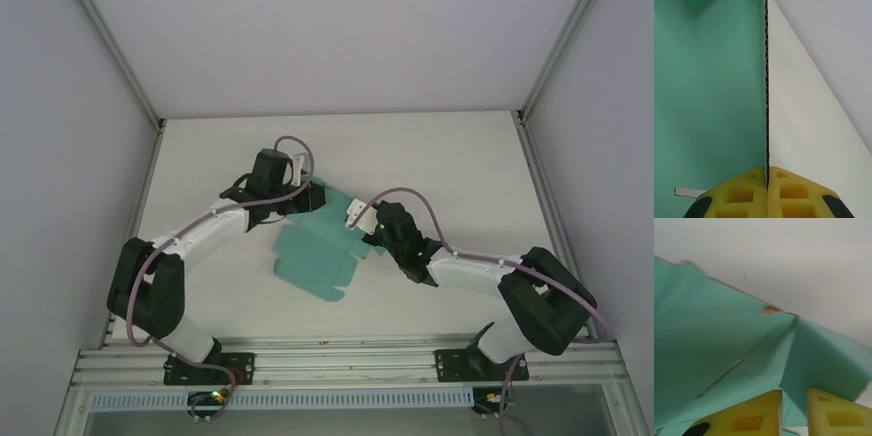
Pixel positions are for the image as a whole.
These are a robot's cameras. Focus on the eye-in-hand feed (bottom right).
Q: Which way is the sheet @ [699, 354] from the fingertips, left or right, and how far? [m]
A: Left 0.094 m
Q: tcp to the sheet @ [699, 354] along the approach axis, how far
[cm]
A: 10.6 cm
